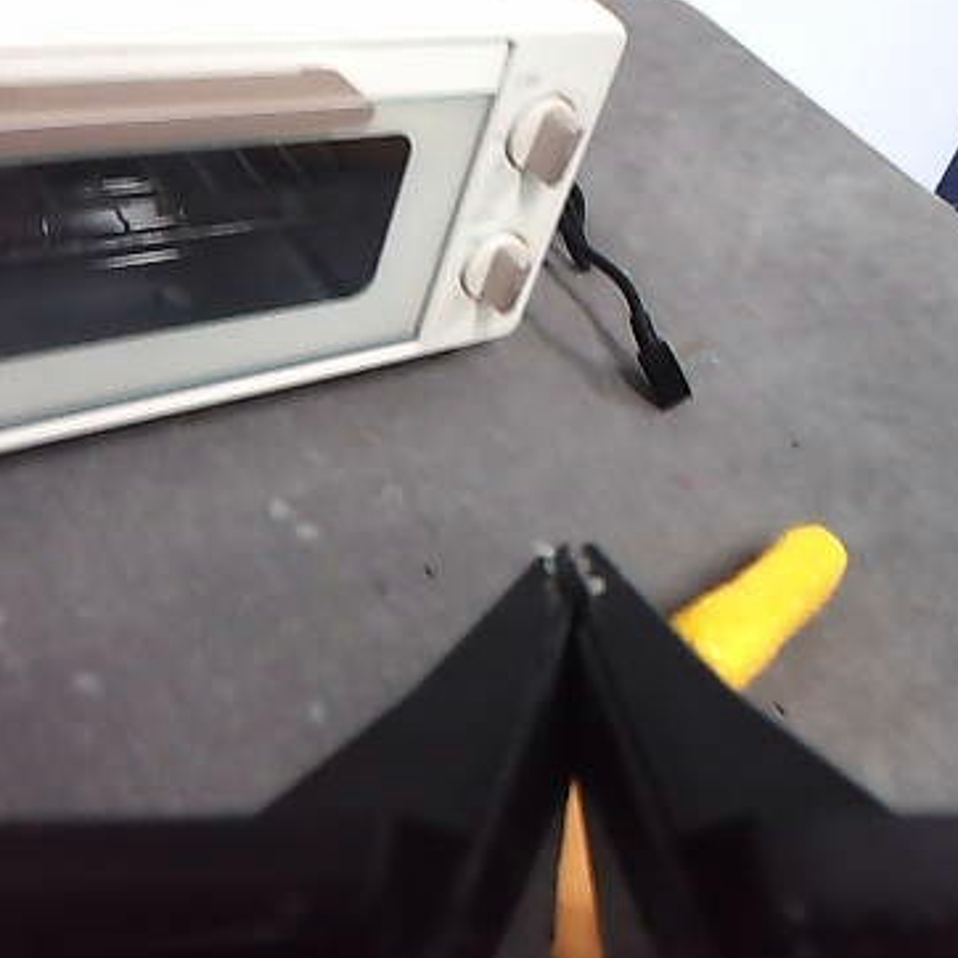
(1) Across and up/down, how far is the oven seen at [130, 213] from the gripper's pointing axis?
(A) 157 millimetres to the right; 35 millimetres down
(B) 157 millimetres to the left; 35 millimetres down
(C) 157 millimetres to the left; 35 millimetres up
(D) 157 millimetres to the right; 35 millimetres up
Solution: (B)
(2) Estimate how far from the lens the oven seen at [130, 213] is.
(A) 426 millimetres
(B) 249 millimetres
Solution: (A)
